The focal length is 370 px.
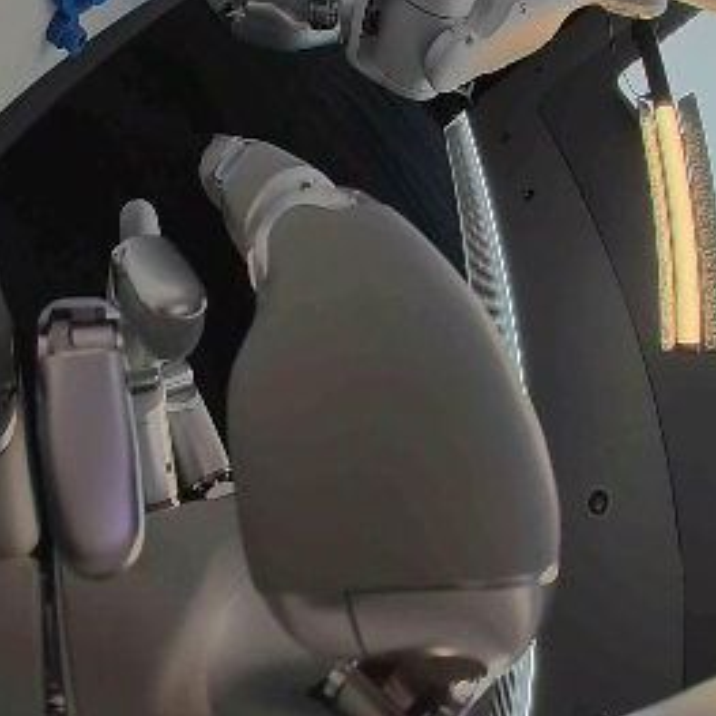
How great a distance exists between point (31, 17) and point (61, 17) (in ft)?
0.08

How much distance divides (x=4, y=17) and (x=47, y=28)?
0.05 meters

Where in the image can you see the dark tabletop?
(47, 213)

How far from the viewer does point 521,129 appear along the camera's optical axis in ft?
7.00

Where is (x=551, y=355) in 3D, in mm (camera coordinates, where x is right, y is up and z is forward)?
(868, -15, 1590)

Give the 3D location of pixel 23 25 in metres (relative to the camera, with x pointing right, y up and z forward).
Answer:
(-0.167, 0.140, 0.100)

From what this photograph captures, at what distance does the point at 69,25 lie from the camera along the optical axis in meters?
0.13

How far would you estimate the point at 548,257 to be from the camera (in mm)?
1753

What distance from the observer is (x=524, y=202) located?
1.96 metres

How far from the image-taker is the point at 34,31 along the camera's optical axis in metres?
0.11

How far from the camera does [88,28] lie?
0.17 m

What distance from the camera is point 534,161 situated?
78.02 inches

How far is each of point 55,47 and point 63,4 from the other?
0.03 metres

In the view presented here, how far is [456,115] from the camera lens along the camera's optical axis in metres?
2.51
